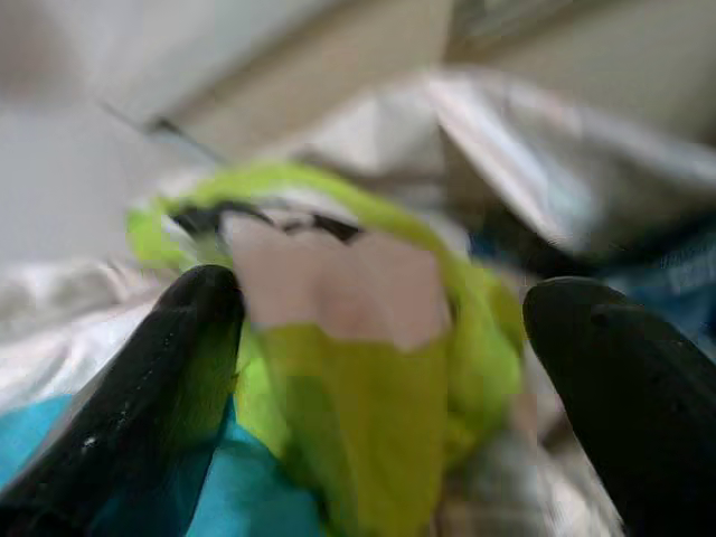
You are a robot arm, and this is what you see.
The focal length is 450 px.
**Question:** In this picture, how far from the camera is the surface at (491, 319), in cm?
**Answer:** about 10.9 cm

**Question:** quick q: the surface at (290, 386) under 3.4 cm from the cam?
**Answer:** no

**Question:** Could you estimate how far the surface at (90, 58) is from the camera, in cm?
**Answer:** about 34.8 cm

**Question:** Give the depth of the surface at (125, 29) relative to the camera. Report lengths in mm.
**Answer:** about 374 mm

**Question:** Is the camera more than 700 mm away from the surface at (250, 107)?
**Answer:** no

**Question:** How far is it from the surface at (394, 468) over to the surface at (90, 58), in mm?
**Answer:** about 393 mm

